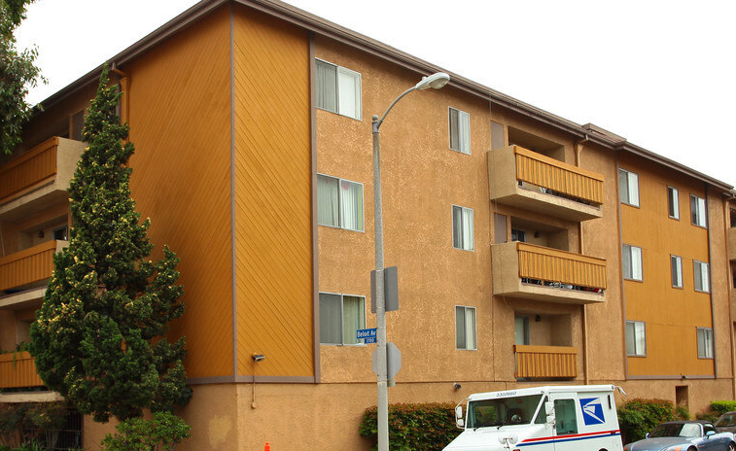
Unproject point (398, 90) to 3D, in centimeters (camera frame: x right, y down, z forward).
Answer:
(80, -360, 2368)

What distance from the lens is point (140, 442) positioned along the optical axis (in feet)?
57.6

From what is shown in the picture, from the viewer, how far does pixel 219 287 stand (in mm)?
18716

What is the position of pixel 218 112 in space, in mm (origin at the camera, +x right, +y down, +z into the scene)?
(-3328, -2515, 19426)

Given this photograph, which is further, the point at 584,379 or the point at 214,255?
the point at 584,379

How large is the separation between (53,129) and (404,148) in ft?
35.3

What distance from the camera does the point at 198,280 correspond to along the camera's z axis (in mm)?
19329

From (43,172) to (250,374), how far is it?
917 centimetres

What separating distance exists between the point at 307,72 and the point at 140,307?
6953 mm

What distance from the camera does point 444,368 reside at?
2332 centimetres

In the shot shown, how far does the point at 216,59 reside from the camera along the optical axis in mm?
19717

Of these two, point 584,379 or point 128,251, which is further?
point 584,379

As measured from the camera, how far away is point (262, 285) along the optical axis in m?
18.9

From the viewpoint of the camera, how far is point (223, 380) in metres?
18.2

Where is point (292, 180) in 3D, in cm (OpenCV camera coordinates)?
(-174, -104, 2014)

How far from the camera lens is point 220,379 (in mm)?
18230

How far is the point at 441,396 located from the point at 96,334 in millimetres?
9386

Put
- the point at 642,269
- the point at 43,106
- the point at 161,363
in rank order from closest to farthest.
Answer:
the point at 161,363, the point at 43,106, the point at 642,269

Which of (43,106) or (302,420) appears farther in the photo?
(43,106)

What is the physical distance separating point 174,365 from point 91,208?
3794 mm

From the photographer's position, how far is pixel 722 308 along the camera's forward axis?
38.6 metres

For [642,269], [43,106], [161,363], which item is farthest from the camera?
[642,269]

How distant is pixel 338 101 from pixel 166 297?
664cm
